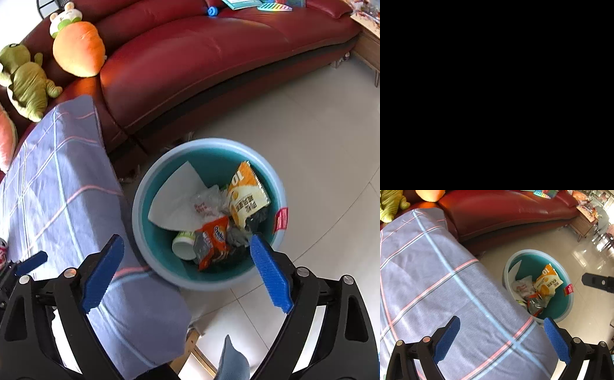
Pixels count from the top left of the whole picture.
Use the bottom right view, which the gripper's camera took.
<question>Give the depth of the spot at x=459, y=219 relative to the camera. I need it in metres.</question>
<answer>0.388 m.</answer>
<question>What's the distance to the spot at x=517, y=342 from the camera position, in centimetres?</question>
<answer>14.6 cm.</answer>
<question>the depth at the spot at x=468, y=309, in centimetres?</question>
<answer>15.6 cm.</answer>
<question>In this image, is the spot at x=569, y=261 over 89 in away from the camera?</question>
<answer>No.</answer>
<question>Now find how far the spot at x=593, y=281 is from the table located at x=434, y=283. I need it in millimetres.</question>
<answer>246 mm.</answer>
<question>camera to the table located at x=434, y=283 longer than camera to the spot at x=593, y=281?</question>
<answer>Yes.</answer>
